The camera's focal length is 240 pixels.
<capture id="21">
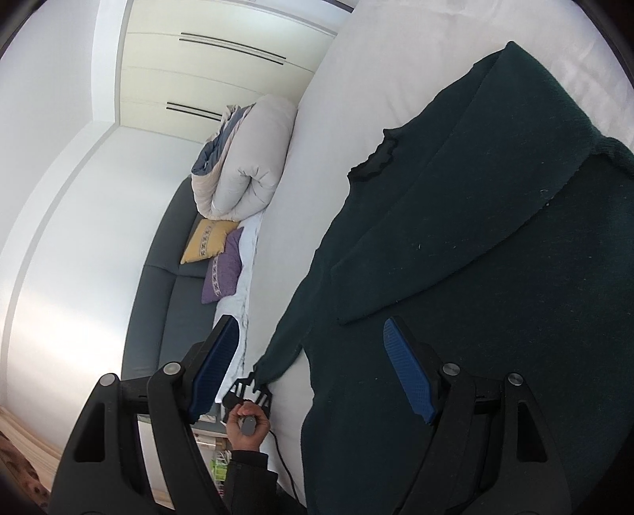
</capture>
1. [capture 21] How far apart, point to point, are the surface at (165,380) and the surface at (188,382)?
~0.009 m
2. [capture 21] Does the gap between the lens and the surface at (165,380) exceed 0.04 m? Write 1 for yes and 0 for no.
1
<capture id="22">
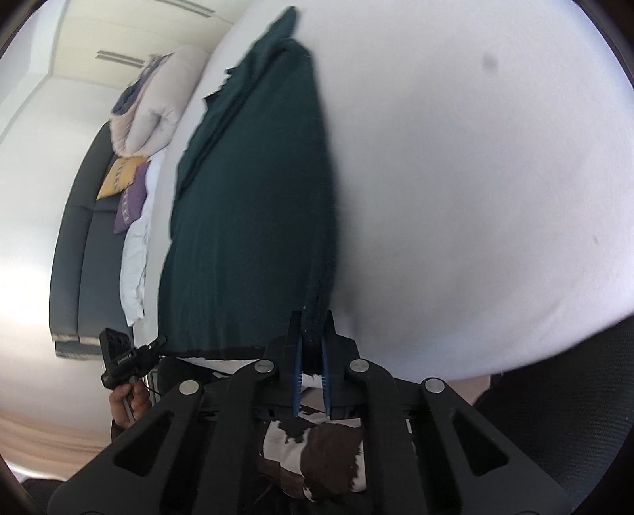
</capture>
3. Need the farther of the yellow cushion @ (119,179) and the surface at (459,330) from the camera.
That's the yellow cushion @ (119,179).
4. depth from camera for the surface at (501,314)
0.098 m, roughly.
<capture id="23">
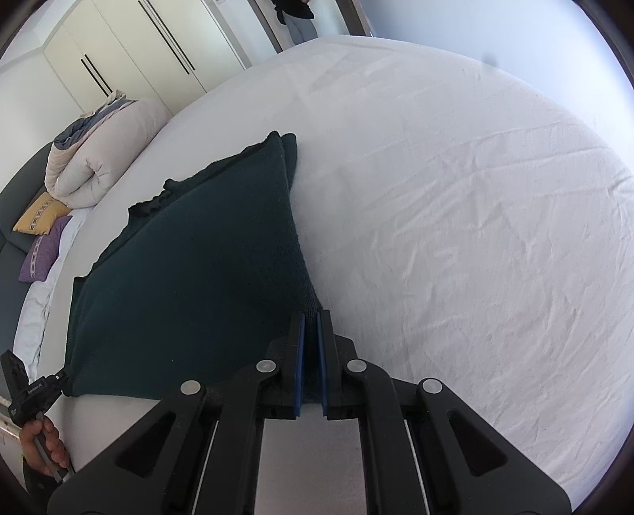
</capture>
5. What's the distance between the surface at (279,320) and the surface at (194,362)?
approx 0.072 m
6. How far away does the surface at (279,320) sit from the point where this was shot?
That's 0.139 m.
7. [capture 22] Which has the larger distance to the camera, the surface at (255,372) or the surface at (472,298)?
The surface at (472,298) is further.
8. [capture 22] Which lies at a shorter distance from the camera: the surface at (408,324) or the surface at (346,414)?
That's the surface at (346,414).
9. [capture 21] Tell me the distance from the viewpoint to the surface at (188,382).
About 0.067 m.
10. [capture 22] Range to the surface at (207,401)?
The depth is 0.063 m.
